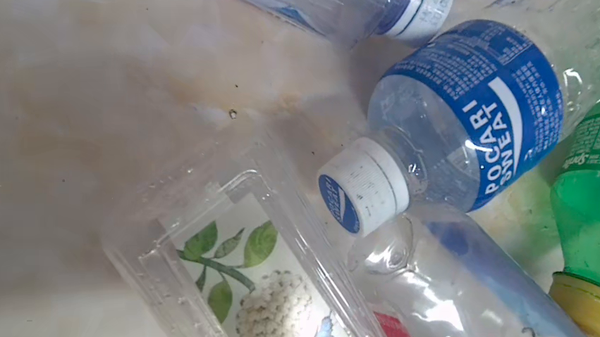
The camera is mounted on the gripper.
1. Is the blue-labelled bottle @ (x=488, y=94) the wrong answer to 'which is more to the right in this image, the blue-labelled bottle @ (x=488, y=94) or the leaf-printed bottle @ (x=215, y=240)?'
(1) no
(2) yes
1
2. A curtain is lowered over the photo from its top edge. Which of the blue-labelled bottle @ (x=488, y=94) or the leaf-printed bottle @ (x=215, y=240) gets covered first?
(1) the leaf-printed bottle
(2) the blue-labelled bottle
2
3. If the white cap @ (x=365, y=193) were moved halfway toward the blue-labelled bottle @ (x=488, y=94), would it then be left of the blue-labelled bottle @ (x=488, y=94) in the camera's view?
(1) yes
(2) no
1
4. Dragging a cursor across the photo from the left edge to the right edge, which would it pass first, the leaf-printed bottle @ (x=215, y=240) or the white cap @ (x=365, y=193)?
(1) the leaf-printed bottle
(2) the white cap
1
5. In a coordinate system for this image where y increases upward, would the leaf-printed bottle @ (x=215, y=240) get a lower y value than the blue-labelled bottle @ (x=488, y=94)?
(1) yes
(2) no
1
